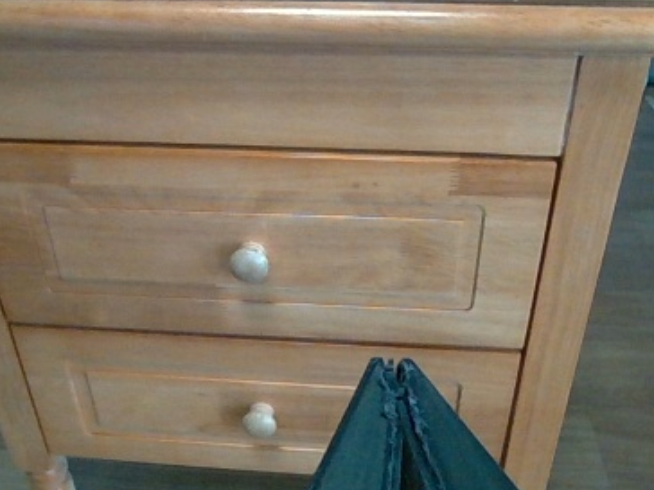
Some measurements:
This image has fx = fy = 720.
> From where this photo was taken, how far away is the spot at (x=175, y=210)? Report lengths in inches. A rough figure will do. Digits only.
18
> How far away does the spot at (x=462, y=106) sit from the point where this was shot? Report lengths in inches. A rough figure will do. Digits only.
16
> Estimate how far from the lens the spot at (x=83, y=9) is. Report lengths in inches. A rough figure will do. Digits only.
15
